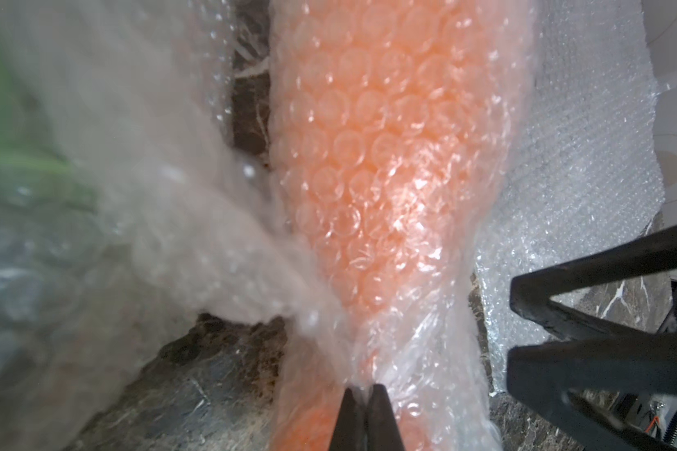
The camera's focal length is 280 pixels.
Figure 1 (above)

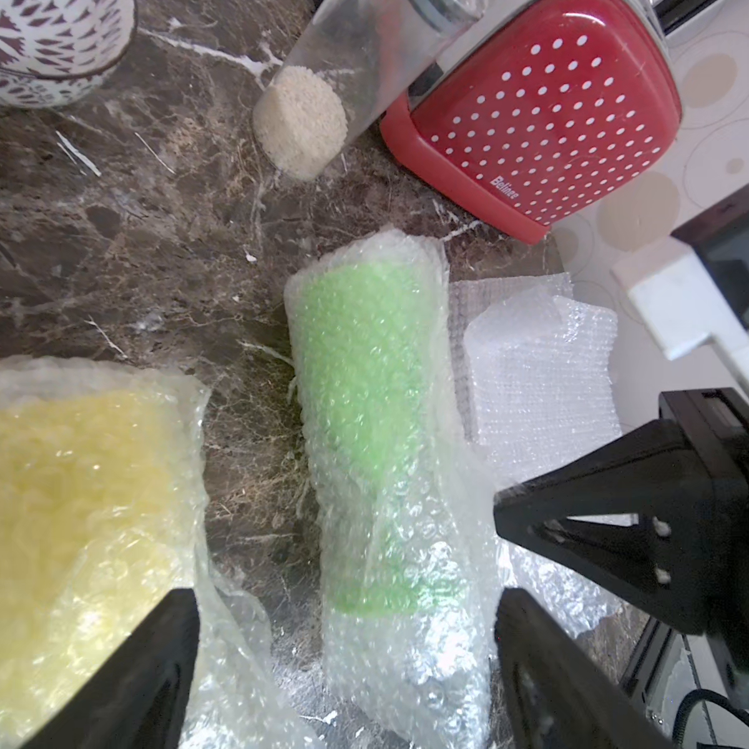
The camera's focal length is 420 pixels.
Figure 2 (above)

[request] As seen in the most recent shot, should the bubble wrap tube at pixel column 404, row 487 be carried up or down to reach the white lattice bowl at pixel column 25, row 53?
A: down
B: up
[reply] B
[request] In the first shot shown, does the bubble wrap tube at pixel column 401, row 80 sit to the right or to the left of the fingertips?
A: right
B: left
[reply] A
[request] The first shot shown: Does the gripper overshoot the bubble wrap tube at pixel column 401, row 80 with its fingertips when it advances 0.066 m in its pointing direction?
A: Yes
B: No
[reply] A
